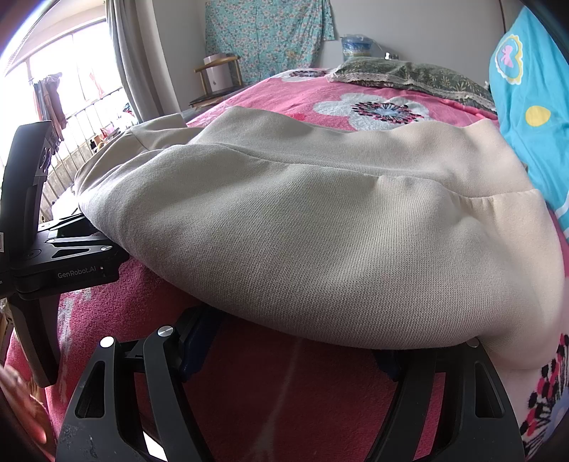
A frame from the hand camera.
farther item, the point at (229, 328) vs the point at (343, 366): The point at (229, 328)
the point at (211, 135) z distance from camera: 173mm
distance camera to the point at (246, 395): 88mm
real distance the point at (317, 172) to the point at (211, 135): 126mm
